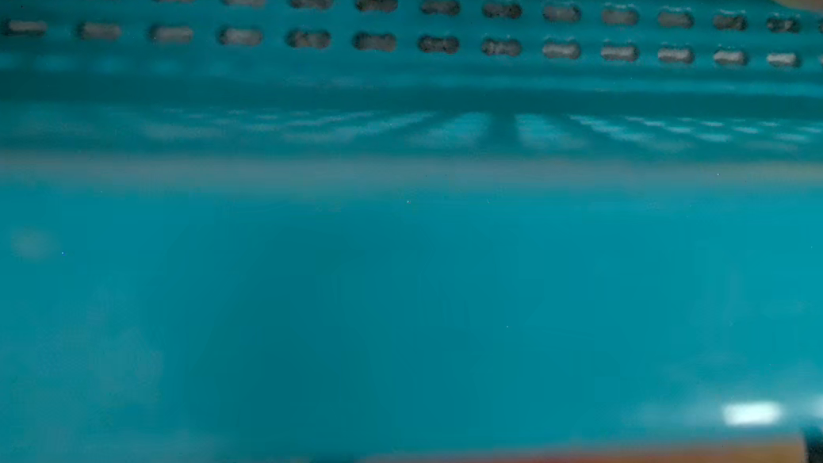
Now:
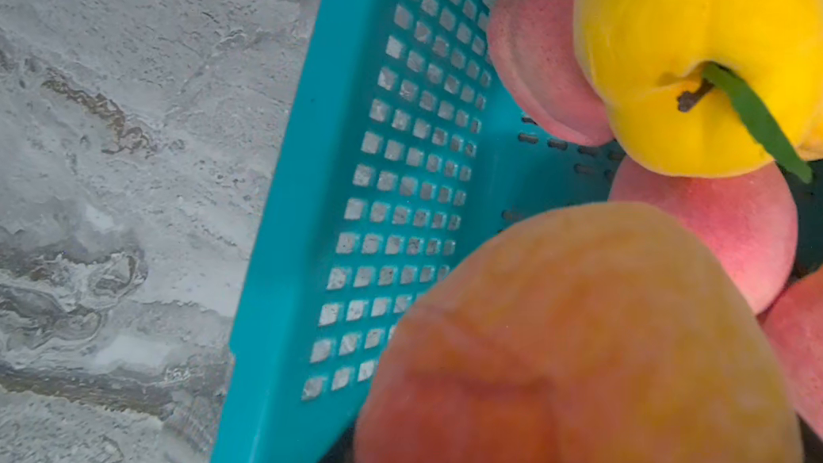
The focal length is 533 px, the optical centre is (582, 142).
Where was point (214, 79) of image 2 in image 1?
out of view
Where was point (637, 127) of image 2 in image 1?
out of view
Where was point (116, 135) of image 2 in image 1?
out of view
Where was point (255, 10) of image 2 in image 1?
out of view
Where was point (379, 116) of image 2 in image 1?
out of view
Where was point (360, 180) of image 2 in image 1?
out of view
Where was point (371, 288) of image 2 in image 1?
out of view
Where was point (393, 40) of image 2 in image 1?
out of view
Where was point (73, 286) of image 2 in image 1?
out of view
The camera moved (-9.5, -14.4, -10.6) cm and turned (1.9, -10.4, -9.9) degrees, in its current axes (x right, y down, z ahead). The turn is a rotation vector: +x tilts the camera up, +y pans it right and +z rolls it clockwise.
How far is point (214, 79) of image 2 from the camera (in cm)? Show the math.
Match in image 1: out of view, so can't triangulate
Depth by eye ≈ 27.2 cm
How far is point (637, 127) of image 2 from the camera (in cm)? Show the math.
Match in image 1: out of view, so can't triangulate
Depth by eye ≈ 15.3 cm
